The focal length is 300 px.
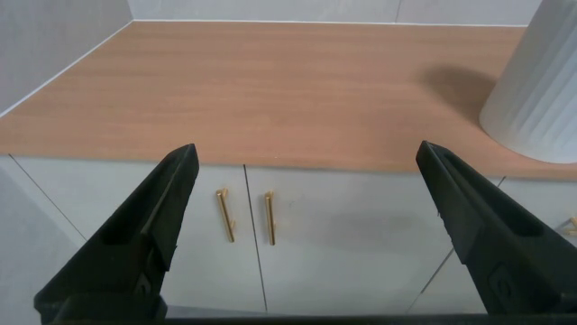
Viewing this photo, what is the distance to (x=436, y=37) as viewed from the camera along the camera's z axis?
2.800 ft

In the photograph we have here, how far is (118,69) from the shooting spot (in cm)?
66.1

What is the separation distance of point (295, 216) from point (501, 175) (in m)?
0.346

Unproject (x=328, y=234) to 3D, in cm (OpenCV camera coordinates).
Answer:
(8.3, 13.7, 60.7)

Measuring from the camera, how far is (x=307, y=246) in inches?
25.65

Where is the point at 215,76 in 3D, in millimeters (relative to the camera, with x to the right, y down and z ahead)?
(-158, -200, 643)

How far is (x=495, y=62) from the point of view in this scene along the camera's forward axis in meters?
0.718

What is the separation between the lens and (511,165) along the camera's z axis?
44.3 centimetres

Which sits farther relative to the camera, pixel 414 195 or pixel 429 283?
pixel 429 283

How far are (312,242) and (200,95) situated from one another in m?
0.382

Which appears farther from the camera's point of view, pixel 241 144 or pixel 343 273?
pixel 343 273

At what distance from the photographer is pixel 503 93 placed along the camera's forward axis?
17.42 inches

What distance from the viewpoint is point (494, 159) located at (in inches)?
17.77

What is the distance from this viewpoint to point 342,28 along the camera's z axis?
0.890 meters

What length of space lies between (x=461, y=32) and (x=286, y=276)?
34.56 inches

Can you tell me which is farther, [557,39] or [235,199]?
[235,199]

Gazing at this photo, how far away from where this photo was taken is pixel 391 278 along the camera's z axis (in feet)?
2.423

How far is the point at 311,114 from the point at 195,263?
493 mm

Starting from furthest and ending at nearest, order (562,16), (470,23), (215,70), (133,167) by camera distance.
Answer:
(470,23) > (215,70) > (133,167) > (562,16)

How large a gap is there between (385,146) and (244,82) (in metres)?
0.323

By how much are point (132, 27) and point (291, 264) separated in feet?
2.700

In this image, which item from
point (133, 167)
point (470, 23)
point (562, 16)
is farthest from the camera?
point (470, 23)

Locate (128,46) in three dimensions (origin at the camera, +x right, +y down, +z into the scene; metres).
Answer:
(-0.418, -0.317, 0.761)
